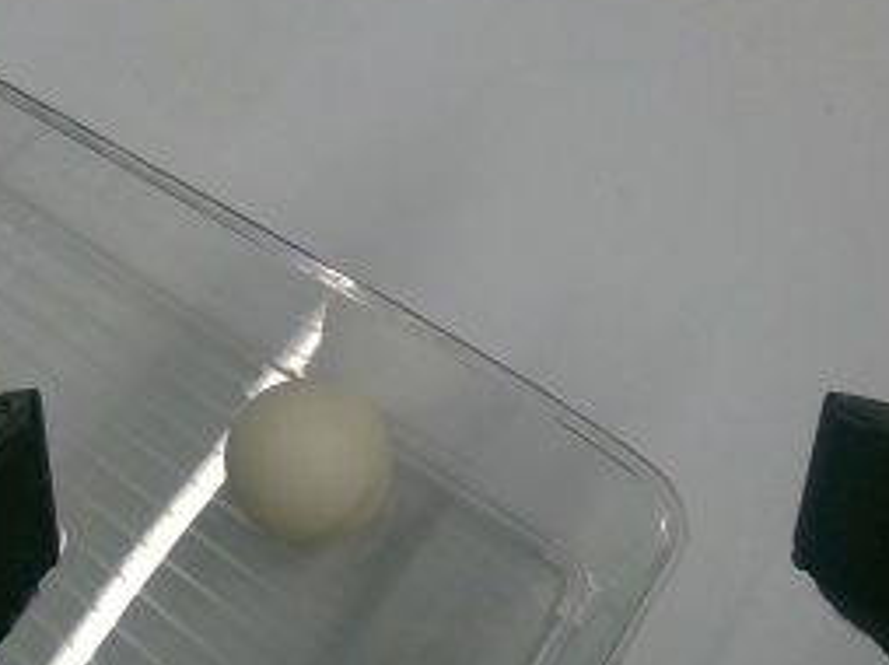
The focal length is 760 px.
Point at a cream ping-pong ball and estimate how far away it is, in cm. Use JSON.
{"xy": [309, 453], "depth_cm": 17.7}
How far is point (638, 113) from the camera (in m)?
0.245
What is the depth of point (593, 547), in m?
0.196
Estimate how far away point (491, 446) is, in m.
0.209
